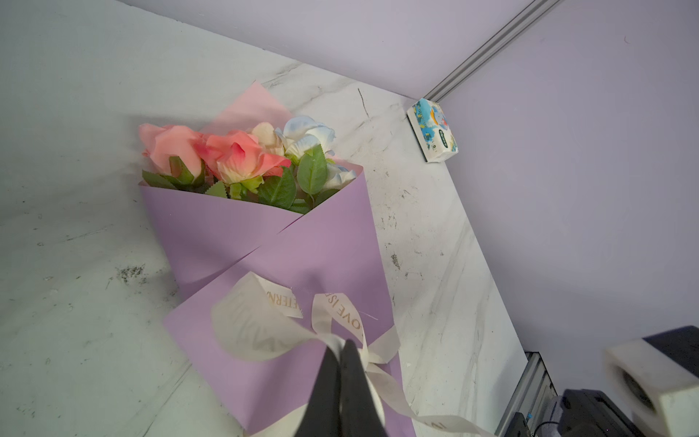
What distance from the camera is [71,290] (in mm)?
196

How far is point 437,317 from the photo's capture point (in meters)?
0.452

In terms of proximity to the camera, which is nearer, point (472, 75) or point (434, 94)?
point (472, 75)

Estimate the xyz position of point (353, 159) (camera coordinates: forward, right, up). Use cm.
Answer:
(45.9, 1.8, 9.7)

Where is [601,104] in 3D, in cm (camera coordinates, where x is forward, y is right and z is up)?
(51.4, 54.1, 21.6)

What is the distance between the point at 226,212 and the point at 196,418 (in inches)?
6.72

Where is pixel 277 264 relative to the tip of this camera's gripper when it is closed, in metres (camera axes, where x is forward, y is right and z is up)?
(0.168, -0.069, 0.002)

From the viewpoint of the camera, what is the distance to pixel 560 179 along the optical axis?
57.4 cm

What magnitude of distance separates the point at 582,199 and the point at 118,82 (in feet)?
2.738

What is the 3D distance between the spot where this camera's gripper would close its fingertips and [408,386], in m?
0.338

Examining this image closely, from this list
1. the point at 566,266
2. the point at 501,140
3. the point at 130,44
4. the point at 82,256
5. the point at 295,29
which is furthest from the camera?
the point at 501,140

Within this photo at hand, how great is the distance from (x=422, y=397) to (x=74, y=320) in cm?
41.4

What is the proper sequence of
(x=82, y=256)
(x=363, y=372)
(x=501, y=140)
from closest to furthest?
(x=363, y=372) → (x=82, y=256) → (x=501, y=140)

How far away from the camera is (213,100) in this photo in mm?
327

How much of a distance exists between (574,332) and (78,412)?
0.858 m

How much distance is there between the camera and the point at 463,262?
57.9 centimetres

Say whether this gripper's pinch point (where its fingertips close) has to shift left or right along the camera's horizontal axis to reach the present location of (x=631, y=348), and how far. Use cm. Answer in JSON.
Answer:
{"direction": "right", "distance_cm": 16.5}

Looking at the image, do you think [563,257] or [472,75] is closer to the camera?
[563,257]

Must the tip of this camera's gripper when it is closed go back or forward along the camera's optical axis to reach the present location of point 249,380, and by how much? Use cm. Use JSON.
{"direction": "forward", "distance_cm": 11.6}

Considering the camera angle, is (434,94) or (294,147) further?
(434,94)

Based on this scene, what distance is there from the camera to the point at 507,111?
25.02 inches

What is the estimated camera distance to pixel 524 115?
24.00 inches

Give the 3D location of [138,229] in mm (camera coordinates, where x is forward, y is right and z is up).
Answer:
(234, -195, -13)

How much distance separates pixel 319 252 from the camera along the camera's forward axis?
0.292m

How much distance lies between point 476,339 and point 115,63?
69.1cm

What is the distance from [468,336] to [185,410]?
1.577 ft

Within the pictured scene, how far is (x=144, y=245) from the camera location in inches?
9.16
